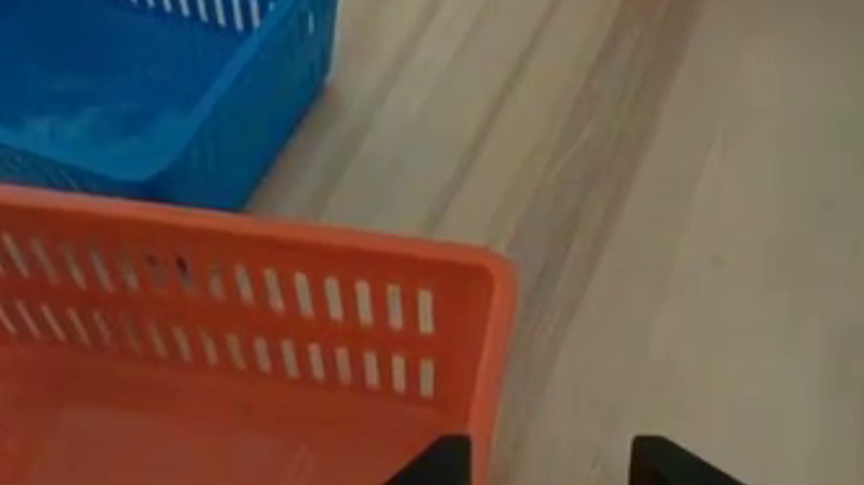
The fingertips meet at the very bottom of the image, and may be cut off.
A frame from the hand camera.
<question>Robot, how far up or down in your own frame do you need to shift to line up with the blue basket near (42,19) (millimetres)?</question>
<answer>Up by 59 millimeters</answer>
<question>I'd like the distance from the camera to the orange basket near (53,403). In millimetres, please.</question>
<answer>218 millimeters</answer>
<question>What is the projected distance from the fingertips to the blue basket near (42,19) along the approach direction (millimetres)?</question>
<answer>215 millimeters</answer>
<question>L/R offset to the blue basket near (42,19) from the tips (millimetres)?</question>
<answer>Left by 167 millimeters</answer>
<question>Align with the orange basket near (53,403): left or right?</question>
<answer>Left</answer>
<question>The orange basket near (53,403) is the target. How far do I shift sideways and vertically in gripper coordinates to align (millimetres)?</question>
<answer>Left by 124 millimeters, down by 36 millimeters</answer>
